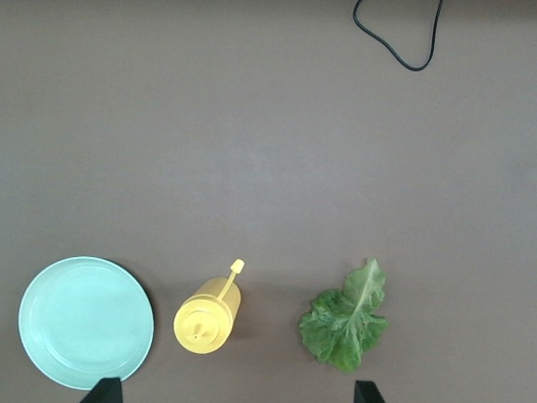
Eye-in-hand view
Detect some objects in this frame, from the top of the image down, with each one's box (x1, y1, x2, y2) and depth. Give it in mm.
- light blue plate: [18, 257, 154, 390]; 591 mm
- green lettuce leaf: [299, 259, 387, 372]; 578 mm
- yellow squeeze bottle: [174, 259, 245, 354]; 421 mm

